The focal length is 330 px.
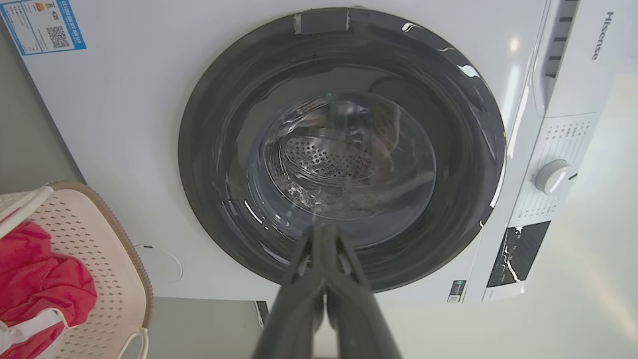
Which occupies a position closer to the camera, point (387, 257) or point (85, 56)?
point (85, 56)

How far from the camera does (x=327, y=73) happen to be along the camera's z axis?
0.455 metres

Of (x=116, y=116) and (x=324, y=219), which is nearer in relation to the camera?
(x=116, y=116)

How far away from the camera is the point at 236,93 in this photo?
1.512 ft

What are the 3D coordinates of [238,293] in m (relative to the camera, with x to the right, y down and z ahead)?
(-0.176, 0.246, 0.701)

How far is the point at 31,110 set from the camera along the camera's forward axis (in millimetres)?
517

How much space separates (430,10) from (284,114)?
9.64 inches

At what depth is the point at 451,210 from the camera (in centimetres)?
52.8

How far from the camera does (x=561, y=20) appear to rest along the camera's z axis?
1.273 ft

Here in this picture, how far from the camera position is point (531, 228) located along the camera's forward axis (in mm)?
557

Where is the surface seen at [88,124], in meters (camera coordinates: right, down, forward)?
(-0.362, -0.087, 0.512)

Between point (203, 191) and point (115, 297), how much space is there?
0.759 feet

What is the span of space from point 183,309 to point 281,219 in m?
0.475

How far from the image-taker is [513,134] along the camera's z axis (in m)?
0.467

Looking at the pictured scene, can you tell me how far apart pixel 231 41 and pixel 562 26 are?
0.416 meters

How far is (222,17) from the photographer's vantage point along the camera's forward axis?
41.6 cm

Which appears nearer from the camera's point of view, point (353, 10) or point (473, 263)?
point (353, 10)

